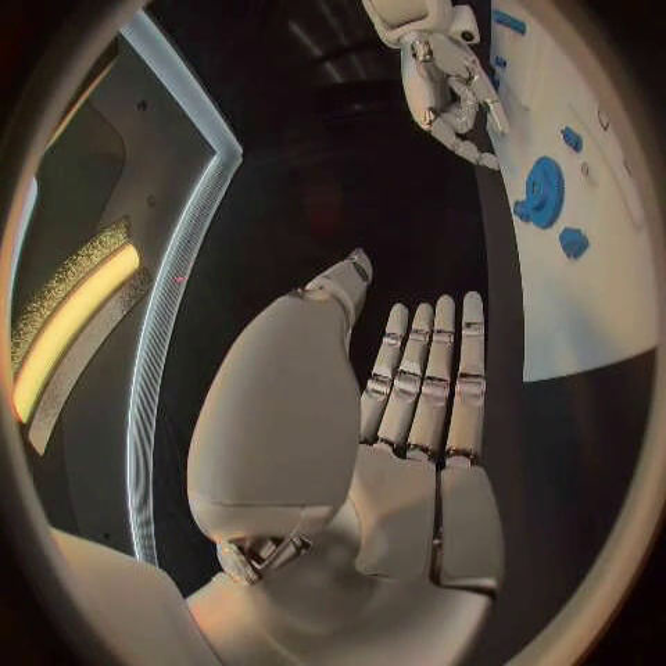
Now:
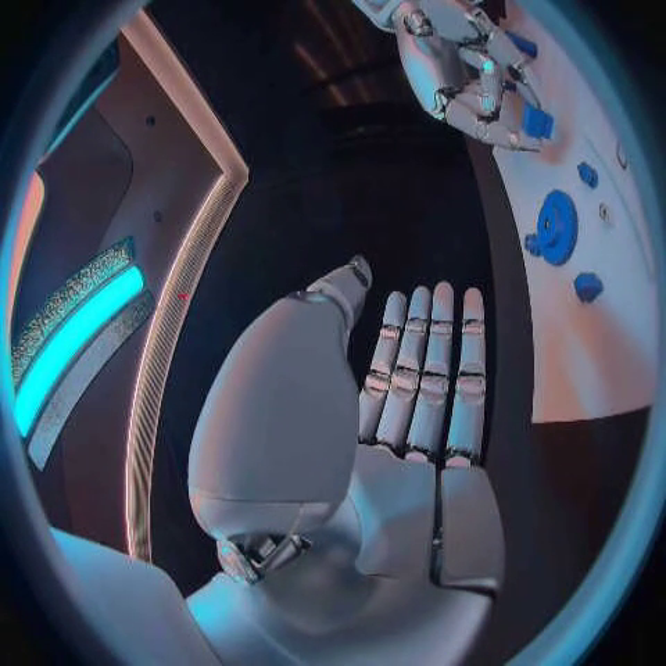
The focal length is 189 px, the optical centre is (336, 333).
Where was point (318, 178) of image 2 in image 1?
[314, 155]
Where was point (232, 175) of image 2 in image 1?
[225, 155]
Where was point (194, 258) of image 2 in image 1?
[189, 239]
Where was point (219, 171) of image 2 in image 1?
[212, 151]
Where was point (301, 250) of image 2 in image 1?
[297, 226]
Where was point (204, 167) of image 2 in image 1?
[197, 148]
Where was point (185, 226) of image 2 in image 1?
[179, 208]
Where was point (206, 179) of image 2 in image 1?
[199, 160]
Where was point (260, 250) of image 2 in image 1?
[255, 227]
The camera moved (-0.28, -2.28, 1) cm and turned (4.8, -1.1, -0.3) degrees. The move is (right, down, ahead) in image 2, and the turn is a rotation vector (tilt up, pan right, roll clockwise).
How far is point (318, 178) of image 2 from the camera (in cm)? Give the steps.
In image 1: (314, 155)
Lens distortion: too large to triangulate
Estimated depth: about 107.9 cm
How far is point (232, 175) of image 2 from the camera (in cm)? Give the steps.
In image 1: (225, 155)
Lens distortion: too large to triangulate
Estimated depth: about 139.7 cm
